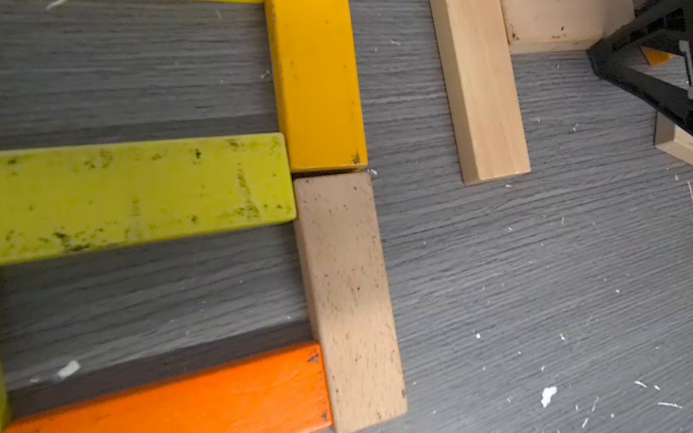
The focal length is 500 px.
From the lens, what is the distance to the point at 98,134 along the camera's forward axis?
185 millimetres

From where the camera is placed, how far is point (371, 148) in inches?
8.38

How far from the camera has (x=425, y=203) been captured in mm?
218

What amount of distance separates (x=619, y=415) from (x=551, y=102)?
16.1cm

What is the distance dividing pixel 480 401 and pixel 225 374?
11.2 centimetres

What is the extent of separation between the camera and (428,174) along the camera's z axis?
0.220m

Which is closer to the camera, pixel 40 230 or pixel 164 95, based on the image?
pixel 40 230

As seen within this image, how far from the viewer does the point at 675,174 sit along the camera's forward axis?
270mm

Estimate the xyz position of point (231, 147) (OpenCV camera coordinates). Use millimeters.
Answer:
(-36, -21, 181)

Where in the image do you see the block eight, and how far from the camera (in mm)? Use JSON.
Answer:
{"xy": [121, 196], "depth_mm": 171}

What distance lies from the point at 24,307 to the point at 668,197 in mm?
304

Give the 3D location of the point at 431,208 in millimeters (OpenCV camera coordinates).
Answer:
(40, -3, 218)

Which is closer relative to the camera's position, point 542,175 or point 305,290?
point 305,290

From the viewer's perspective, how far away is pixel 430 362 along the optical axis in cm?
21.0

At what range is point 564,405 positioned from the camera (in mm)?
228

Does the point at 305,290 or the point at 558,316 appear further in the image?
the point at 558,316

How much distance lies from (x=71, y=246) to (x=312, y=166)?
0.076 meters

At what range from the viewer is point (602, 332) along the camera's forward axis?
241mm
